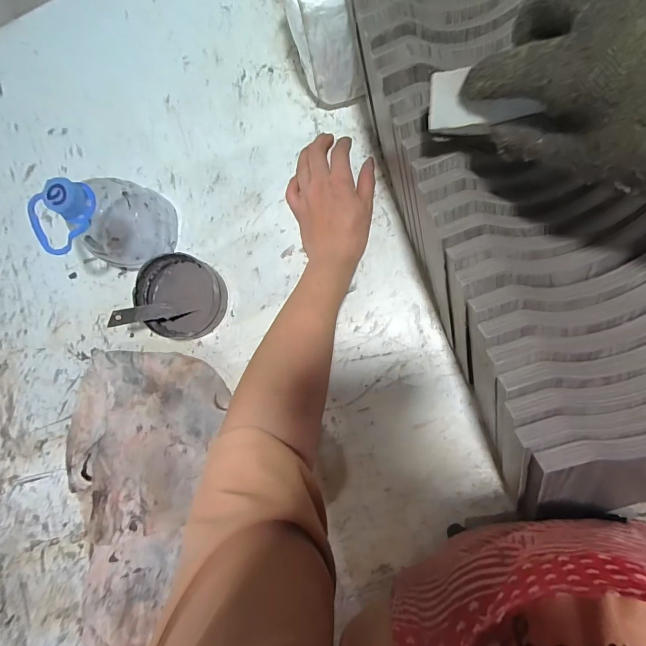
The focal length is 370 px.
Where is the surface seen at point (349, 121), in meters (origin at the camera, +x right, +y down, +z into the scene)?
(0.031, -0.234, 0.427)

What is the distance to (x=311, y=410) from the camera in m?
0.277

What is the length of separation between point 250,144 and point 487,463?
17.54 inches

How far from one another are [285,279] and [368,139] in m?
0.186

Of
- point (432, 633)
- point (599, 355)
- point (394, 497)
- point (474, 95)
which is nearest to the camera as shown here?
point (432, 633)

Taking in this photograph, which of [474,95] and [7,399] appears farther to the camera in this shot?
[7,399]

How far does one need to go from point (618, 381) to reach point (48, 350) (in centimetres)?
59.8

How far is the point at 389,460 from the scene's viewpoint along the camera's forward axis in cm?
38.9

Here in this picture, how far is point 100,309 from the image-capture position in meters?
0.463

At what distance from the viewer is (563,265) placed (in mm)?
280

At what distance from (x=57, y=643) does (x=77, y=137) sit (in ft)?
2.053

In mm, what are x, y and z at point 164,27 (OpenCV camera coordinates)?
(-205, -382, 476)

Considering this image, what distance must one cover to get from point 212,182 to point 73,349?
0.272m

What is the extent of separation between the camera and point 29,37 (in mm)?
500

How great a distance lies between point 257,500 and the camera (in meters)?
0.210

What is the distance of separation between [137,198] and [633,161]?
422mm

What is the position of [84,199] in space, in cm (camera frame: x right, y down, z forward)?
(-22.1, -11.5, 34.1)

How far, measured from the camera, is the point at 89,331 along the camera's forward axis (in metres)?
0.461

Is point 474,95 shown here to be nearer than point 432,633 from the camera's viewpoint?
No

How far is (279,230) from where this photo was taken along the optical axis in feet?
1.409

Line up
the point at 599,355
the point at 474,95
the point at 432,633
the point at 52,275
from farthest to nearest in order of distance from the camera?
1. the point at 52,275
2. the point at 599,355
3. the point at 474,95
4. the point at 432,633

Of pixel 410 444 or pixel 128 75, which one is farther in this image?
pixel 128 75

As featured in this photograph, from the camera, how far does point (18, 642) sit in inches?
17.61
